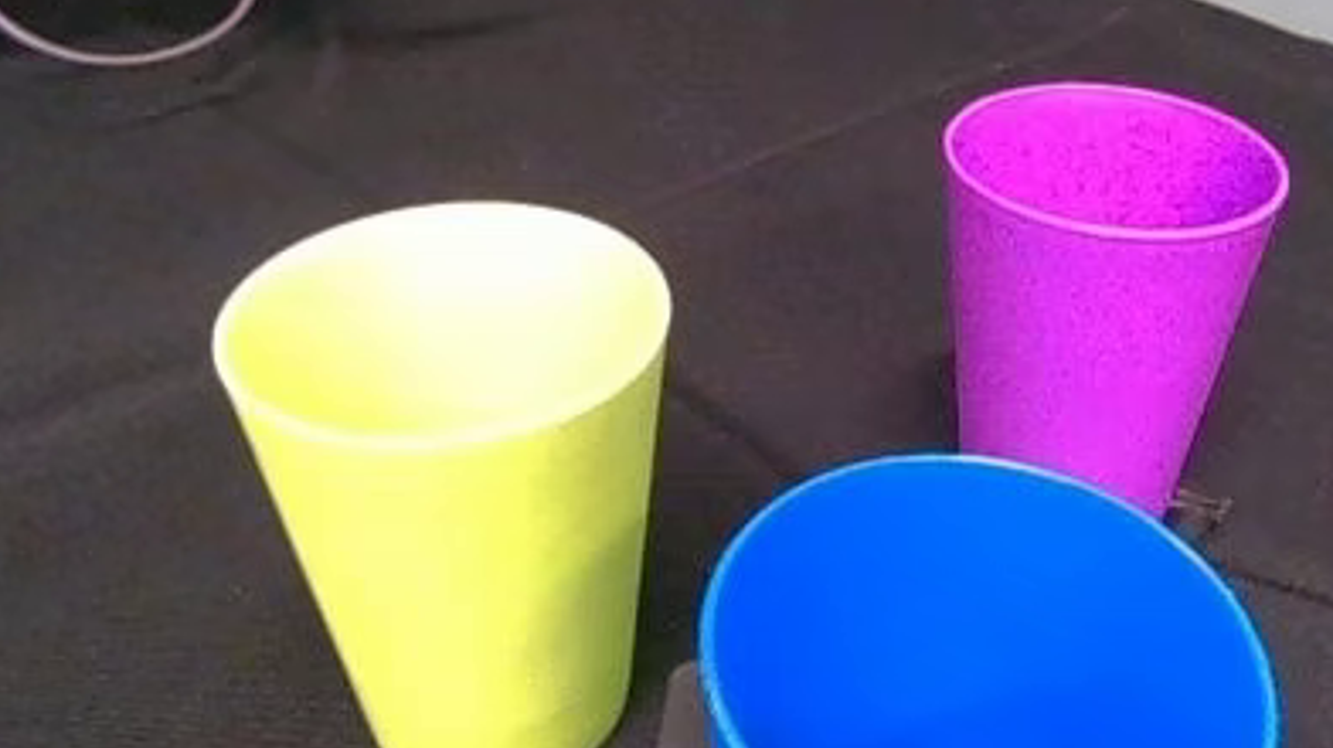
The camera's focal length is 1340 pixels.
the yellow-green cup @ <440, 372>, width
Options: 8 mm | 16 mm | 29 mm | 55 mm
55 mm

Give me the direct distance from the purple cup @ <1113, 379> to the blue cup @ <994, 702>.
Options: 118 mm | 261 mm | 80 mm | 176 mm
80 mm

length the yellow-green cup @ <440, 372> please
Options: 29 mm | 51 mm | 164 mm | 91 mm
91 mm

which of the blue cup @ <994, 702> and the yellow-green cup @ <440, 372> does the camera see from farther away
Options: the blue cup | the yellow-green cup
the yellow-green cup

